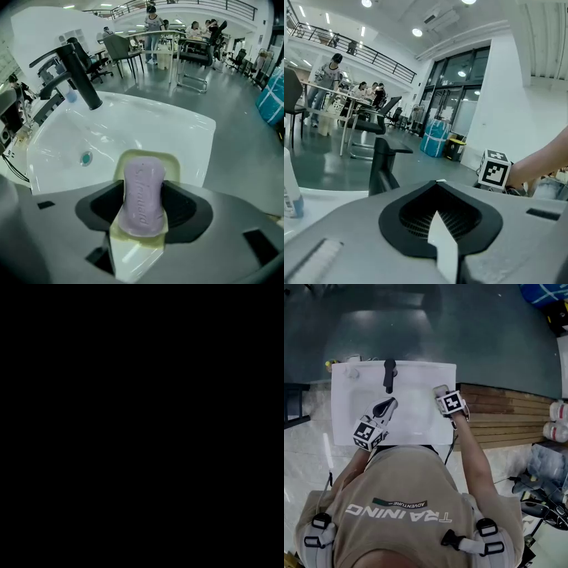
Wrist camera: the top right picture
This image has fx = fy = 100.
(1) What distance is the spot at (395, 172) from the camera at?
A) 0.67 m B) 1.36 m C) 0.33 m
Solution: B) 1.36 m
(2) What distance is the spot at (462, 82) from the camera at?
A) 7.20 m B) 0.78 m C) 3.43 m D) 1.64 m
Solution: C) 3.43 m
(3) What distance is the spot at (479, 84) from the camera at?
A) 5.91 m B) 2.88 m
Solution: B) 2.88 m
